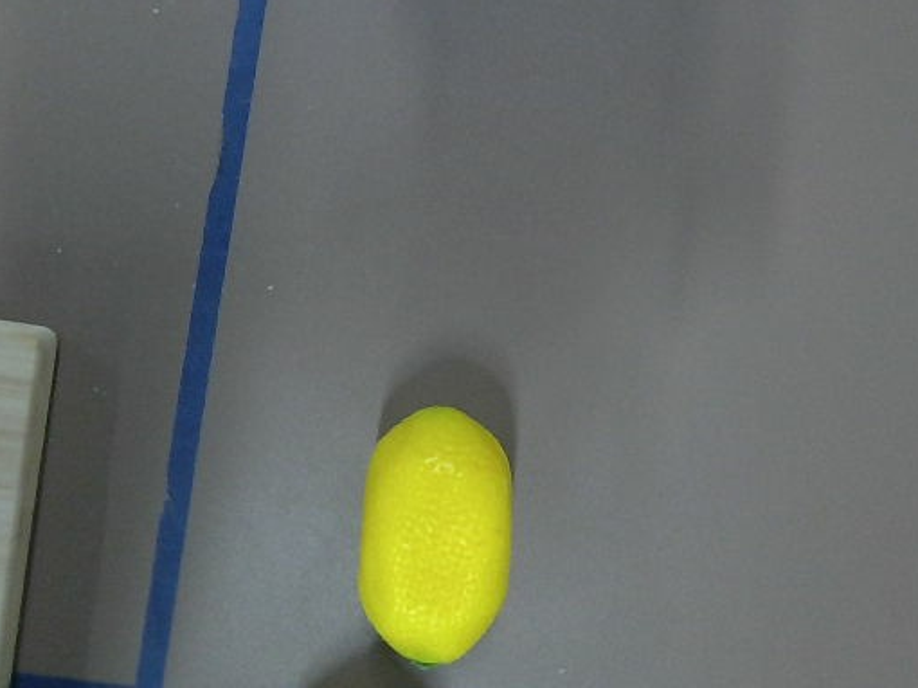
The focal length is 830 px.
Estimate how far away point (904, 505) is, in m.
0.320
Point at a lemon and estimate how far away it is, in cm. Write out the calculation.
Position in the image: (438, 488)
Edges: (362, 530), (509, 540)
Apparent span = √((509 - 362)² + (540 - 530)²) = 147 px
True span ≈ 4.9 cm
Depth = focal length · true span / apparent span = 830 · 4.9 / 147 = 27.7 cm
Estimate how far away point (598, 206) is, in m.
0.312
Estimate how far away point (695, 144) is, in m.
0.314
